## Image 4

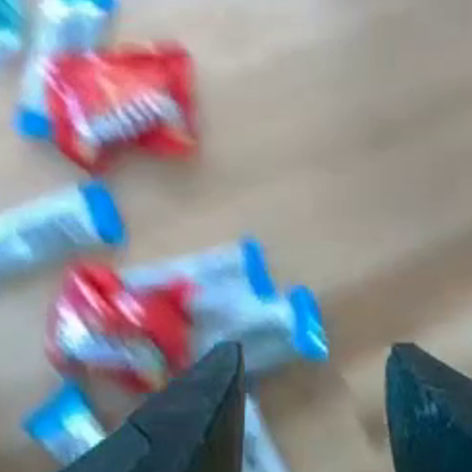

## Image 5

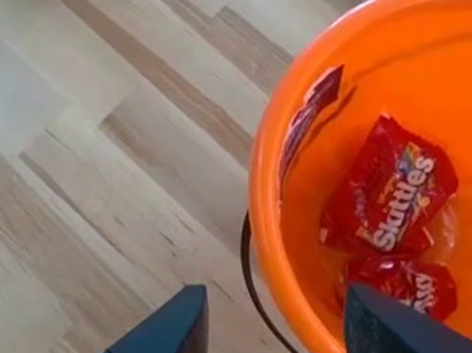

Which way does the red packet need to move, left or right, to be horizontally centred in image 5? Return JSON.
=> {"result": "left"}
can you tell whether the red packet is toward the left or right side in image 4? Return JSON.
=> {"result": "left"}
